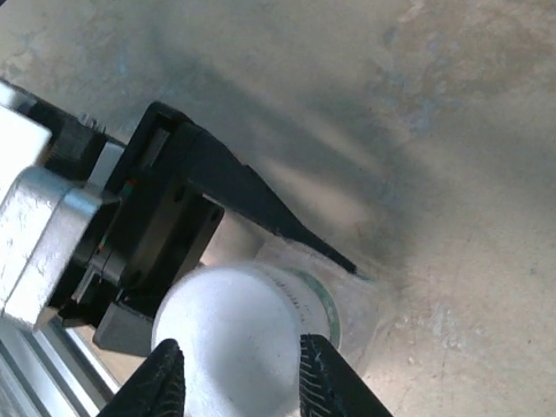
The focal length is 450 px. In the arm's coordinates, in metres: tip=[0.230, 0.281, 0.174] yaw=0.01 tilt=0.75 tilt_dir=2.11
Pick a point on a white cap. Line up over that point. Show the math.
White cap: at (235, 371)
Spot straight below the gripper: (250, 357)
Offset right in the image ~ -0.003 m
Offset up in the image ~ -0.003 m
Image right, in the arm's axes = (cos(yaw), sin(yaw)) = (cos(0.01), sin(0.01)) = (1.000, 0.010)
Image up, in the arm's axes = (-sin(yaw), cos(yaw)) = (-0.010, 1.000)
Move = offset right * image right + offset up * image up = -0.003 * (1.000, 0.010) + (-0.003) * (-0.010, 1.000) = (-0.003, -0.003) m
New position = tip + move = (0.230, 0.281) + (-0.003, -0.003) = (0.227, 0.278) m
Length of the move = sqrt((-0.003)**2 + (-0.003)**2) = 0.004 m
Lined up before the move (within 0.02 m)? 0.004 < 0.02, so yes
